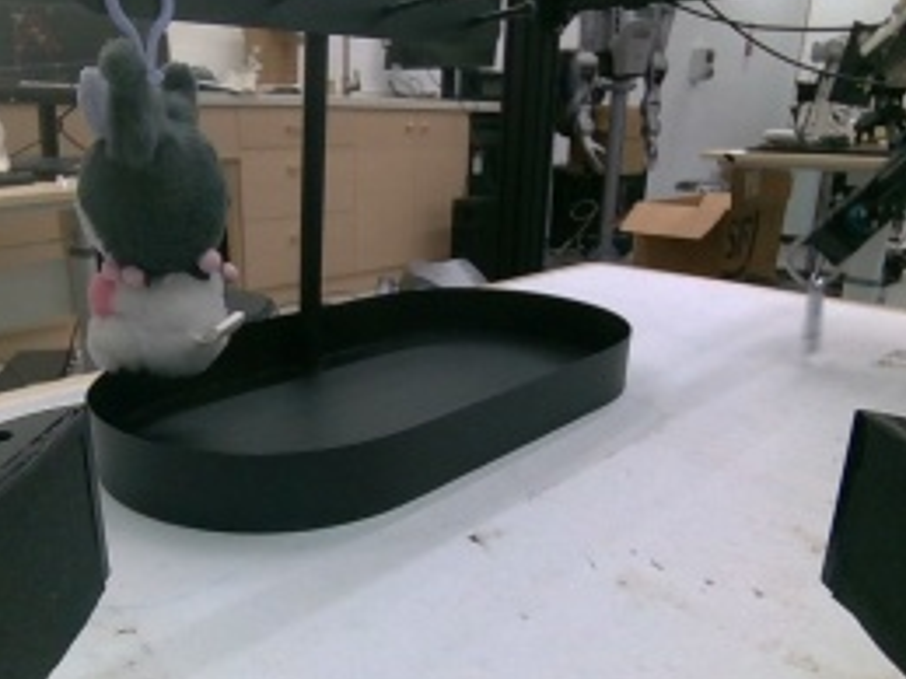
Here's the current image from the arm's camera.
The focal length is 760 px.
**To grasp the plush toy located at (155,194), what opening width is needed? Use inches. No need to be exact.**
about 2 in

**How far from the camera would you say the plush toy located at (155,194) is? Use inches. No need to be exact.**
about 11 in

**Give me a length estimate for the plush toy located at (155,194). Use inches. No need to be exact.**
about 5 in

